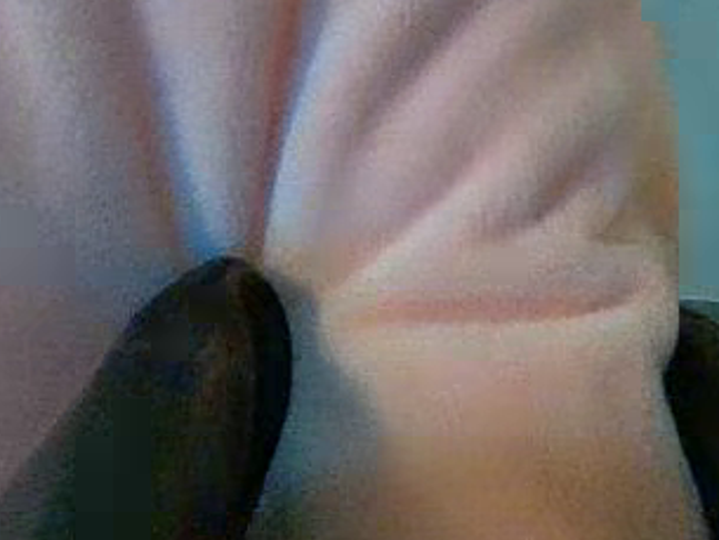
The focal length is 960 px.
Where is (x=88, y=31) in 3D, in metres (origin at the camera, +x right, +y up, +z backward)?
(-0.024, 0.021, -0.086)

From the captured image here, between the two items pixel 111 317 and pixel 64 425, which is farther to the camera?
pixel 111 317

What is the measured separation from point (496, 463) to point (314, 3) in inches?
1.81

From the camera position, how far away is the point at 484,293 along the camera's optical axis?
3.63 inches

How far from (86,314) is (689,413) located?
0.058 m

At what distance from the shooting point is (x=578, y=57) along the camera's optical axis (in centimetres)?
9.3

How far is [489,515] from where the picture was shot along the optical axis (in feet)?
0.263

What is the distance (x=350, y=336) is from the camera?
95 mm

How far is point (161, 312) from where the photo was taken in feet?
0.283

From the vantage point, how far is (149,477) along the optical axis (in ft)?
0.218

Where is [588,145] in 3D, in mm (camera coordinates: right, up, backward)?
(22, 12, -93)

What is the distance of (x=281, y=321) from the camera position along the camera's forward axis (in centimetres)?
9.6

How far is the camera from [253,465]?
0.084 metres

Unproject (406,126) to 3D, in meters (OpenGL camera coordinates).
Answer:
(0.005, 0.014, -0.094)

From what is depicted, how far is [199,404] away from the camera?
0.245 feet

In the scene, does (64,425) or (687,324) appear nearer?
(64,425)

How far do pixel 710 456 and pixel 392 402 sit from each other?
29 millimetres
